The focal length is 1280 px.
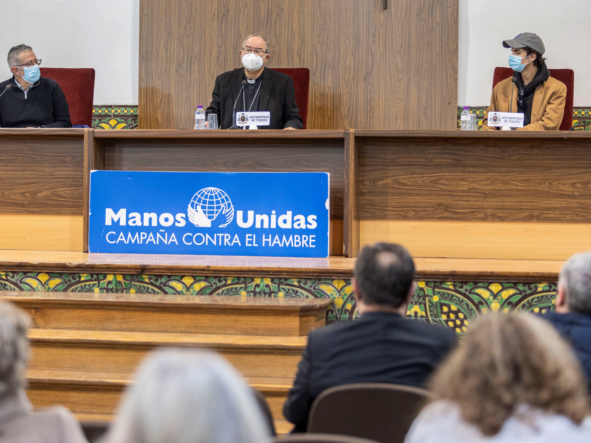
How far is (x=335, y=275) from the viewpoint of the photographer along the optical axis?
512cm

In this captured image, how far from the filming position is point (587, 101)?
967cm

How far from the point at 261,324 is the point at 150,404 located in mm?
3576

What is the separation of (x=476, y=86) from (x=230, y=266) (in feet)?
16.6

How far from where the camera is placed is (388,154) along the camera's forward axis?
6.50 m

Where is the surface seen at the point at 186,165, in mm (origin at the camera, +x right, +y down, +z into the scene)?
(-590, -300, 6909)

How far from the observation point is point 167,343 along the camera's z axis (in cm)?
457

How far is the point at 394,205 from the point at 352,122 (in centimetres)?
345

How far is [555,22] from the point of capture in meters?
9.68

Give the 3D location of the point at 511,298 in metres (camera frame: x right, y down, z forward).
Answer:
(0.85, 0.30, 5.04)

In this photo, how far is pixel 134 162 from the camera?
275 inches

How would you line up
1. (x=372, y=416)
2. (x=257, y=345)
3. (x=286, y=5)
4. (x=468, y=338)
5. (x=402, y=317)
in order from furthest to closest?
(x=286, y=5) > (x=257, y=345) > (x=402, y=317) > (x=372, y=416) > (x=468, y=338)

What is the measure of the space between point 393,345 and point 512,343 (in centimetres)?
103

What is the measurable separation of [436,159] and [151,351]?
2365 mm

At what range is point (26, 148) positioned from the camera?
6.89 metres

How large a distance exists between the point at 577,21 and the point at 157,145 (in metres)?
4.10

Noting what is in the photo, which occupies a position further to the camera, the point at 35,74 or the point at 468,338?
the point at 35,74

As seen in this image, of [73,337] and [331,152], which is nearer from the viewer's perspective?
[73,337]

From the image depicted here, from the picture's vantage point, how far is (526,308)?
16.5 feet

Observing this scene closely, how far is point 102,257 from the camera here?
5863 millimetres

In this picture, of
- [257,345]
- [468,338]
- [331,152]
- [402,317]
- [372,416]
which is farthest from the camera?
[331,152]

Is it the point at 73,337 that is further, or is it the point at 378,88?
the point at 378,88

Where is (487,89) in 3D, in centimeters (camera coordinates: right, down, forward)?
(146, -101, 980)
